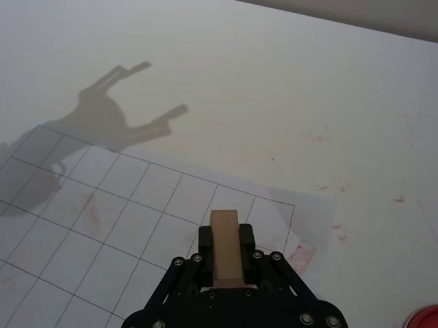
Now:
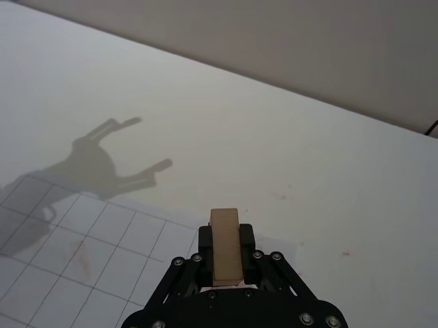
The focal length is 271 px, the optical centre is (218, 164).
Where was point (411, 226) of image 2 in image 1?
out of view
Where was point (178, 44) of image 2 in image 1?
out of view
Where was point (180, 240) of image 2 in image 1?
[197, 195]
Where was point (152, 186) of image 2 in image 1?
[167, 135]
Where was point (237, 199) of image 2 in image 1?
[264, 150]
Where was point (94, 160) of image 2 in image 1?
[105, 110]
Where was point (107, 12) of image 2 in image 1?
out of view
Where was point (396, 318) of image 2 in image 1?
out of view
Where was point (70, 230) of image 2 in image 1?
[80, 183]
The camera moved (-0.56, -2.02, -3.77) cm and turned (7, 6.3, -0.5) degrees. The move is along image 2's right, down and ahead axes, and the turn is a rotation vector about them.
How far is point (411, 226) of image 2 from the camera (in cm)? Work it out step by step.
Match in image 1: out of view, so can't triangulate
Estimated depth ≈ 27.3 cm
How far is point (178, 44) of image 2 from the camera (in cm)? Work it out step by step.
Match in image 1: out of view, so can't triangulate
Estimated depth ≈ 42.2 cm
